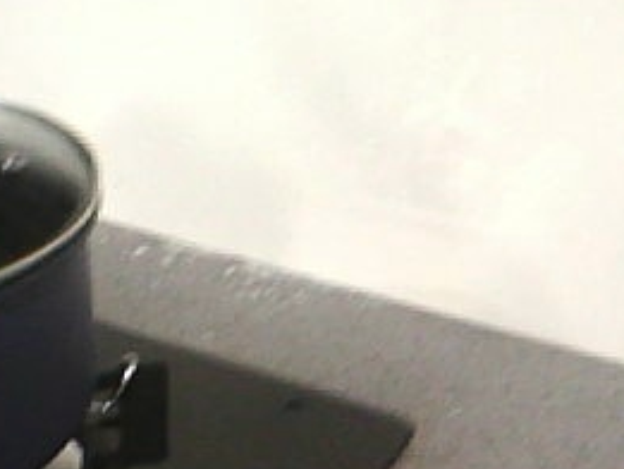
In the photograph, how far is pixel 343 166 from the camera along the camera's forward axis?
598mm

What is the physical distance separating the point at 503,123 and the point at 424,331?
4.30 inches

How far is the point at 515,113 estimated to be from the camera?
54.4cm

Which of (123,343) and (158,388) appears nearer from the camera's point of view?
(158,388)

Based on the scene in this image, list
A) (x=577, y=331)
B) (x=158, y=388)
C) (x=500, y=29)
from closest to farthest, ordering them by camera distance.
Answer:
(x=158, y=388) < (x=500, y=29) < (x=577, y=331)

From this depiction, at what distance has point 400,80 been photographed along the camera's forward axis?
0.56m

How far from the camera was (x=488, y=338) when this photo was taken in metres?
0.58

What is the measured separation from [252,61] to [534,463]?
0.24 m

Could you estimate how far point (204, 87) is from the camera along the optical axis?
0.62 meters

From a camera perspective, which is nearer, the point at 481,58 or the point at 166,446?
the point at 166,446

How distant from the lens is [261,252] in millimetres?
647

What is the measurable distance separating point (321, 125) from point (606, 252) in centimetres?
15.0

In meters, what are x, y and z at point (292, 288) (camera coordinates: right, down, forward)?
(-0.010, 0.028, 0.621)

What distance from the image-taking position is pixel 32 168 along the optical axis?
408 millimetres

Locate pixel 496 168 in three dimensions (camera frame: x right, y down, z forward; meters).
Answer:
(0.085, -0.030, 0.560)

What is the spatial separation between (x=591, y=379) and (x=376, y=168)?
0.472 ft

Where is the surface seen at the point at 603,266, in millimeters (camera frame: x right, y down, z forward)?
(134, 16, 556)

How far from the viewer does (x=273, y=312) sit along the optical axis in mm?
600

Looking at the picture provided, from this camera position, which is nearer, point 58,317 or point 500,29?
point 58,317

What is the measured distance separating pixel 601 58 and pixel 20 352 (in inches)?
11.33

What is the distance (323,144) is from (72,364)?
0.799ft

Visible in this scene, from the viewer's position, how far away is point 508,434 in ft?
1.70

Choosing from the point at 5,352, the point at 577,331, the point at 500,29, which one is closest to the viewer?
the point at 5,352
